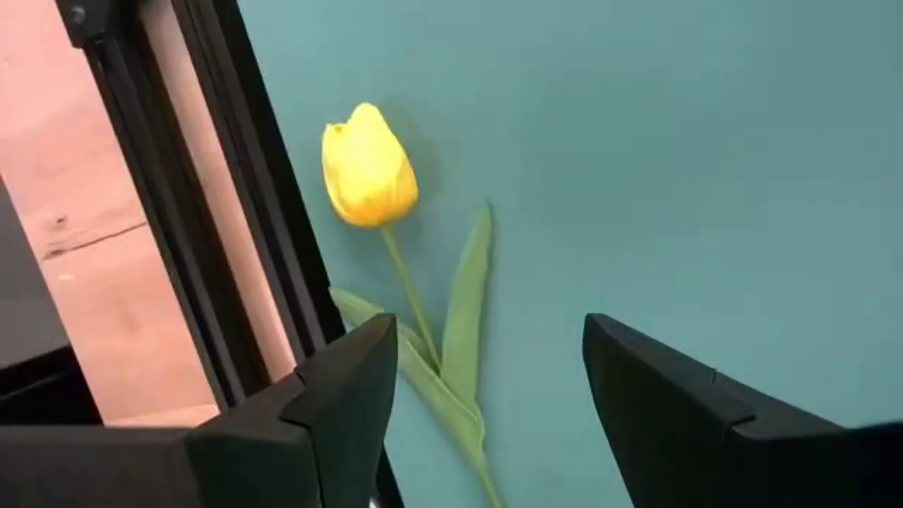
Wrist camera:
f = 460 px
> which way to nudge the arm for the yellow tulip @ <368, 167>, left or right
left
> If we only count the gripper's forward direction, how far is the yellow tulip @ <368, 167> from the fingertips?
10.1 centimeters
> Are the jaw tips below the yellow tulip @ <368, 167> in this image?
yes
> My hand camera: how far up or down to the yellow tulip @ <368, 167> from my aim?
2.5 centimeters up
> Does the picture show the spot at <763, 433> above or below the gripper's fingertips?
below
